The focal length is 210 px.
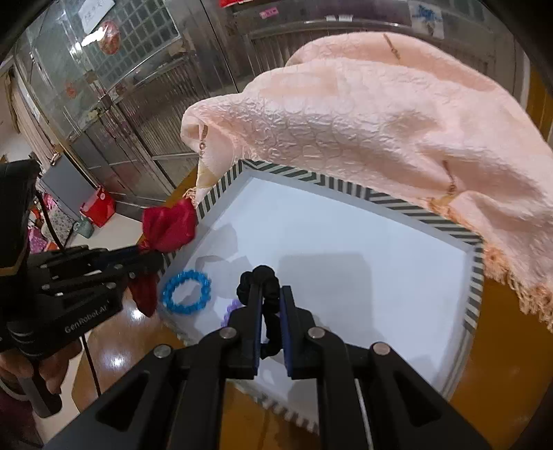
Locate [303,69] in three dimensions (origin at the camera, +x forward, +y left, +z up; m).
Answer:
(0.266, -0.060, 0.275)

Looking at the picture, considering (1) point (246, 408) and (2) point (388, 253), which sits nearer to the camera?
(1) point (246, 408)

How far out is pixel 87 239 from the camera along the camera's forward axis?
194.5cm

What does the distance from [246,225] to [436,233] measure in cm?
23.3

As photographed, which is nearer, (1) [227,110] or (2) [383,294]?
(2) [383,294]

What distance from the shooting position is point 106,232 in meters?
1.861

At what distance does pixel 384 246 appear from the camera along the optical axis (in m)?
0.203

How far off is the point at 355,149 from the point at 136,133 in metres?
1.157

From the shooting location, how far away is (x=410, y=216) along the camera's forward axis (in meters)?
0.193

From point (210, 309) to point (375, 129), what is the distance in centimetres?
26.9

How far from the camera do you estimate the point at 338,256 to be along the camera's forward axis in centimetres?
21.4

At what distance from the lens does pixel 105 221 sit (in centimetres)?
198.3

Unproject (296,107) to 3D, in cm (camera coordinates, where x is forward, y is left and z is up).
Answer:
(21.5, -3.4, 15.1)

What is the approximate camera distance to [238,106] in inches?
9.98

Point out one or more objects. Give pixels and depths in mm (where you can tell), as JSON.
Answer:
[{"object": "black bead bracelet", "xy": [262, 277]}, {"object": "pouch", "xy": [169, 227], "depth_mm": 181}, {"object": "blue bracelet", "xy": [186, 292]}]

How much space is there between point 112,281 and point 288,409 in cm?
17.0

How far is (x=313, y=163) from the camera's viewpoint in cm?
27.9

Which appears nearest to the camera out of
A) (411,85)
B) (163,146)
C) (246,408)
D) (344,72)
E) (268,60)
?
(246,408)
